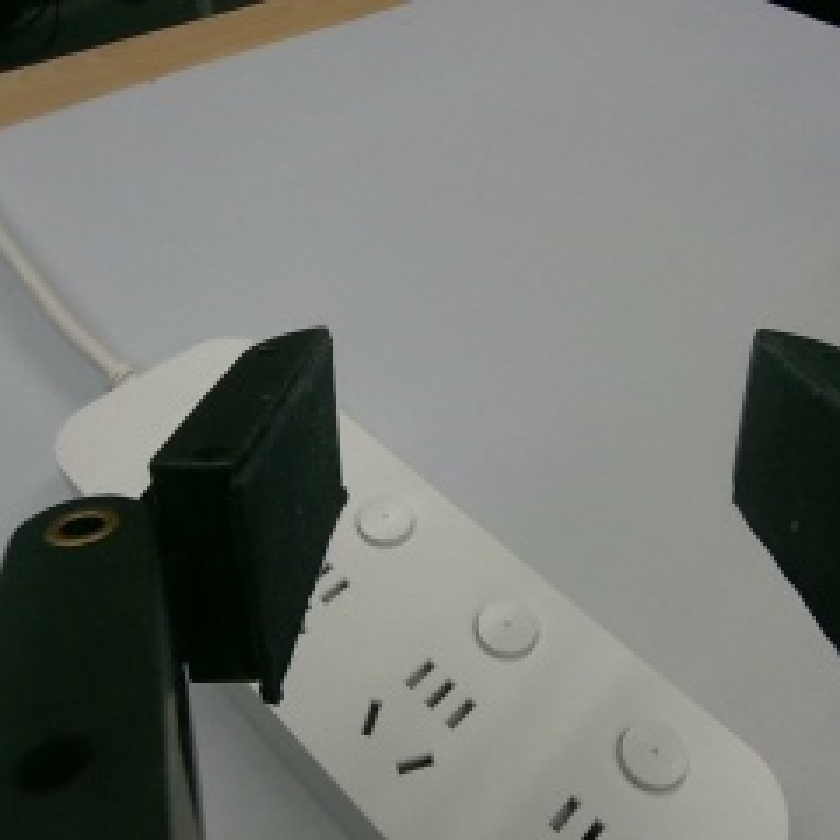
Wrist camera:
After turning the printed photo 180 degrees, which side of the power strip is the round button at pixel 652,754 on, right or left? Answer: Left
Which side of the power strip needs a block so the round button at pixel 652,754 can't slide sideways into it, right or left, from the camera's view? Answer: Right
